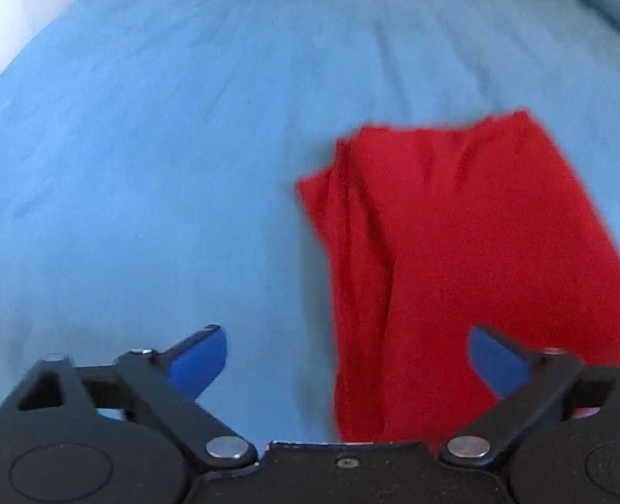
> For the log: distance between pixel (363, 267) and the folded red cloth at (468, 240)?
0.082 metres
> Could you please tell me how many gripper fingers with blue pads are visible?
Two fingers
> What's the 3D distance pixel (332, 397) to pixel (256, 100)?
0.294 metres
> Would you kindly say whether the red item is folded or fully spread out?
It is folded
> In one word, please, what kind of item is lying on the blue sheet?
Cloth
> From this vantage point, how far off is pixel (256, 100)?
0.387 metres
